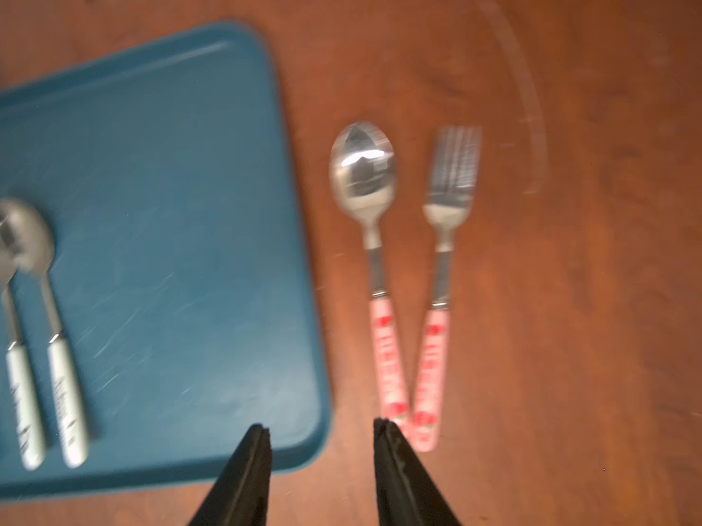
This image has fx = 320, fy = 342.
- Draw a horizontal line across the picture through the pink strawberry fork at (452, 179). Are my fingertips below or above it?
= below
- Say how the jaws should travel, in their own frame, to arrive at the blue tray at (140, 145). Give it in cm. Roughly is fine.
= 13 left / 6 up / 17 forward
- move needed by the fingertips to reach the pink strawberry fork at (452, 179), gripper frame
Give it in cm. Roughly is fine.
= 7 right / 4 up / 13 forward
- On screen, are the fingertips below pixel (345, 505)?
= no
